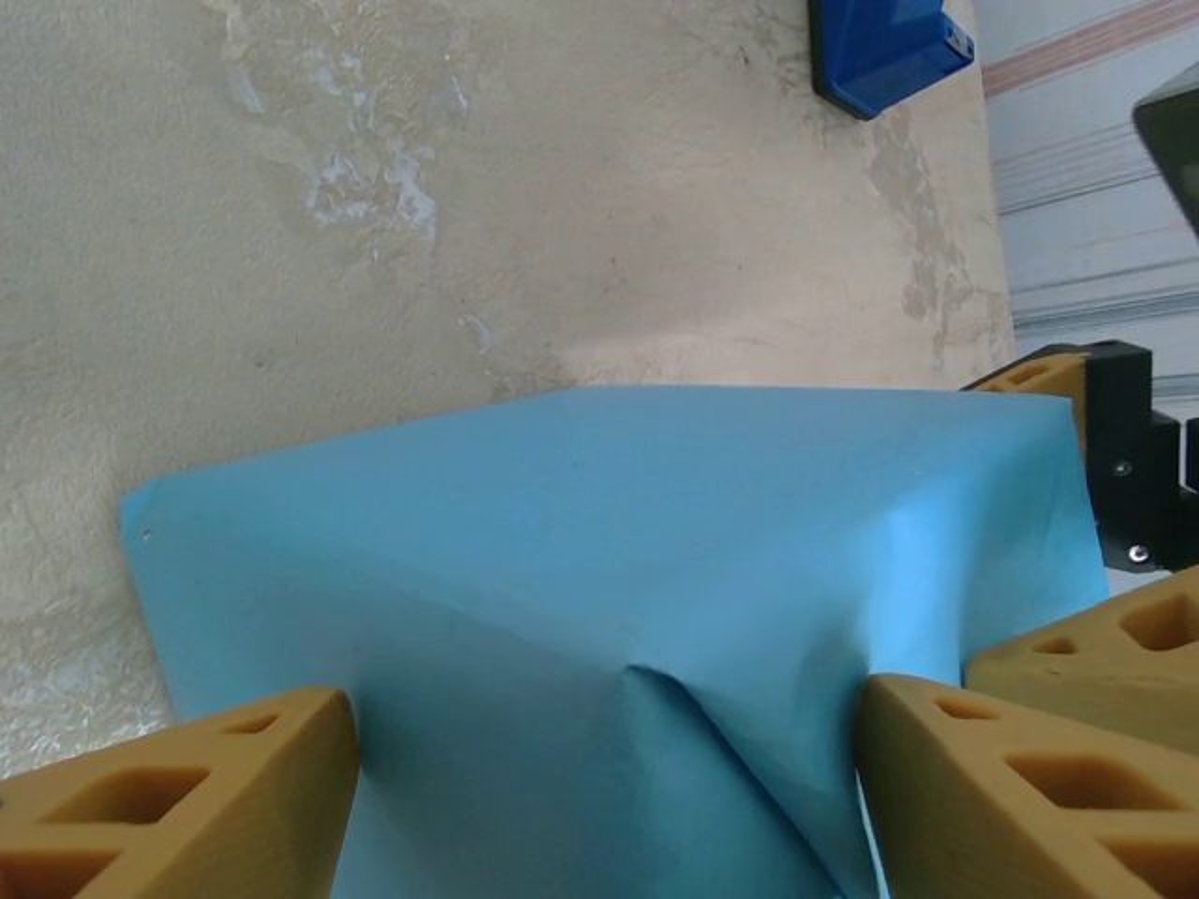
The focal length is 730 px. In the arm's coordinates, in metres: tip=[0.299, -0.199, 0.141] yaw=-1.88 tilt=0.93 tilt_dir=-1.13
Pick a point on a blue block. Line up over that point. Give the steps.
Blue block: at (881, 51)
Where the gripper would land: (598, 711)
Offset right in the image ≈ 0.283 m
Offset up in the image ≈ 0.273 m
Image right, in the arm's axes = (cos(yaw), sin(yaw)) = (cos(-1.88), sin(-1.88)) = (-0.304, -0.953)
Image up, in the arm's axes = (-sin(yaw), cos(yaw)) = (0.953, -0.304)
Move = offset right × image right + offset up × image up = 0.283 × (-0.304, -0.953) + 0.273 × (0.953, -0.304) = (0.174, -0.353) m
New position = tip + move = (0.299, -0.199) + (0.174, -0.353) = (0.473, -0.552) m
Length of the move = √(0.174² + (-0.353)²) = 0.394 m
Lined up to begin with (within 0.02 m)? 0.394 ≥ 0.02, so no
